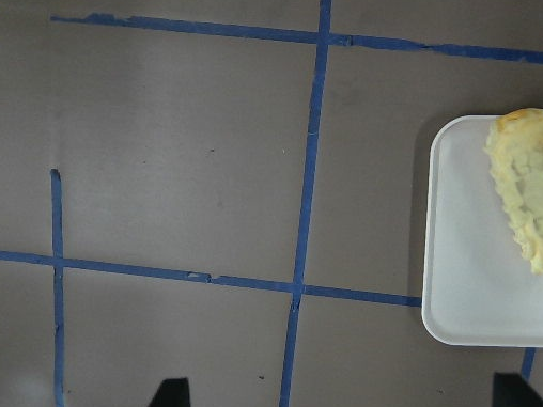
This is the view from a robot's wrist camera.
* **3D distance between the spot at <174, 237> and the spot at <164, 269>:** 3.6 cm
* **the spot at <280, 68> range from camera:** 44.8 cm
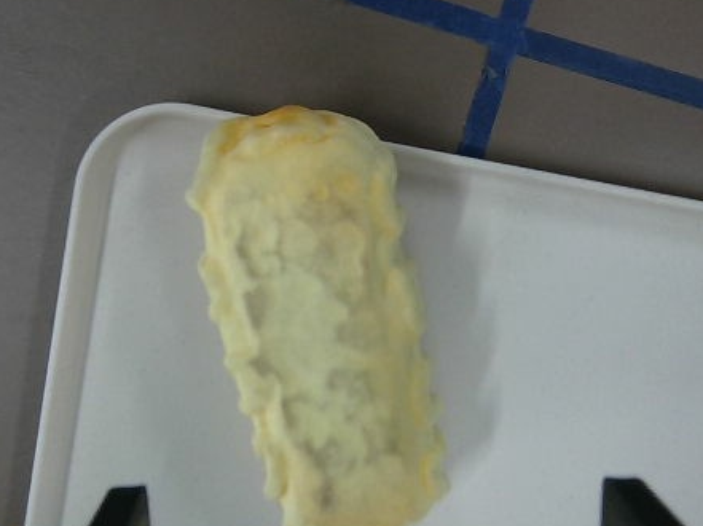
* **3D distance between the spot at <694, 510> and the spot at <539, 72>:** 15.7 cm
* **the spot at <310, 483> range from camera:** 21.2 cm
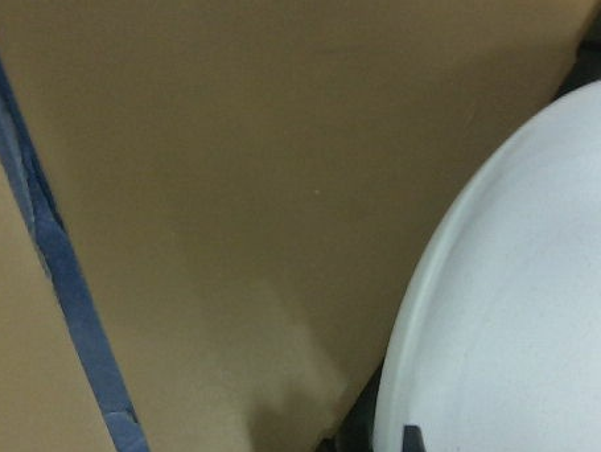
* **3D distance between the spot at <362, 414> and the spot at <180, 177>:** 10.2 cm
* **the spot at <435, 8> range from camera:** 18.7 cm
